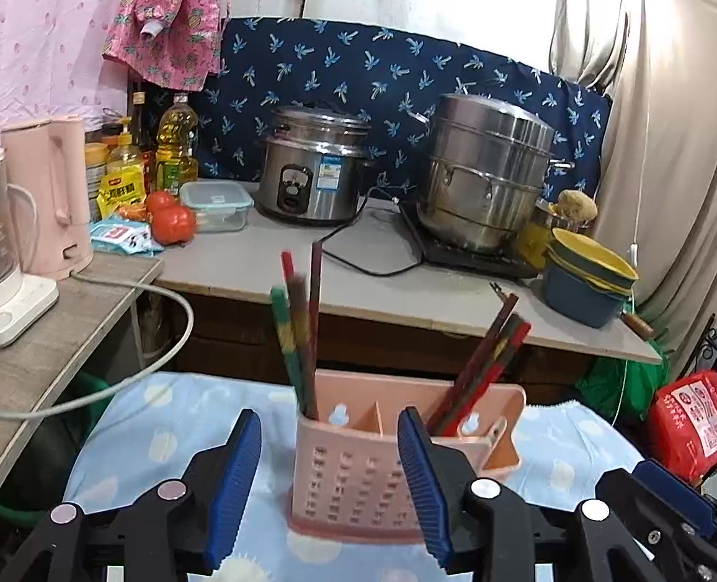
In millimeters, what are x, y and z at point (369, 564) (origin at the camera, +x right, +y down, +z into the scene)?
(15, 236, 269)

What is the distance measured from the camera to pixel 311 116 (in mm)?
747

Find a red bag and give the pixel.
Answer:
(699, 417)

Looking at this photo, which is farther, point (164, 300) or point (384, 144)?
point (384, 144)

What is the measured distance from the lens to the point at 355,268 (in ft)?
2.318

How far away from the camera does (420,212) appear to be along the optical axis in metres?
0.854

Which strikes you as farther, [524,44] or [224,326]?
[524,44]

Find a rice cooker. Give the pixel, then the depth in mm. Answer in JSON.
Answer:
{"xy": [315, 169], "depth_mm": 780}

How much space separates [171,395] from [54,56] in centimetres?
80.8

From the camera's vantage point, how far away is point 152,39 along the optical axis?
729mm

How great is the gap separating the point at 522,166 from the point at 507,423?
1.896 feet

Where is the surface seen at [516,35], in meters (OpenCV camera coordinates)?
(0.527, -0.830, 0.956)

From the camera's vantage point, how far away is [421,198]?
835 millimetres

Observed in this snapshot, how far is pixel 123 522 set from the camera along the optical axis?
0.060m

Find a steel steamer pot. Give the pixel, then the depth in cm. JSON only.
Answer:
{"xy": [489, 175], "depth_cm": 70.1}

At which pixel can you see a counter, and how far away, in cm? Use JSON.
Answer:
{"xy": [389, 293], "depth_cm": 65.5}

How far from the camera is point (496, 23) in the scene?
938mm

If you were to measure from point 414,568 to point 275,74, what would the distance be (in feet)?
3.630

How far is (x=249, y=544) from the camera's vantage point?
0.265 m

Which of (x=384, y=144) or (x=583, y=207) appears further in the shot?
(x=384, y=144)

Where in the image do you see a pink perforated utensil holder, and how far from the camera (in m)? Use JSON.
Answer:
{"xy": [358, 485], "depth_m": 0.256}

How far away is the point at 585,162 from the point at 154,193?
1.145m
